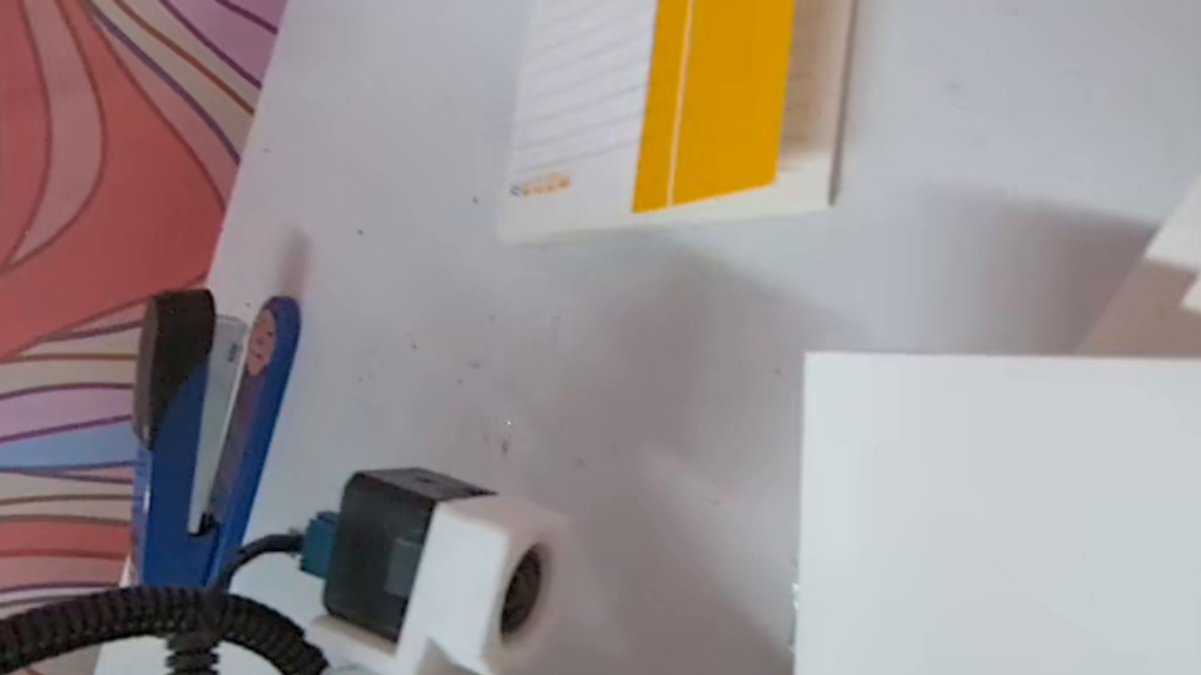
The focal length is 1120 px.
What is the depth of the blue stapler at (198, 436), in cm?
46.3
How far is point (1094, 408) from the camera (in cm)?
19.5
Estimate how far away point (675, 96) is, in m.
0.321
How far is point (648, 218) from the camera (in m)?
0.329
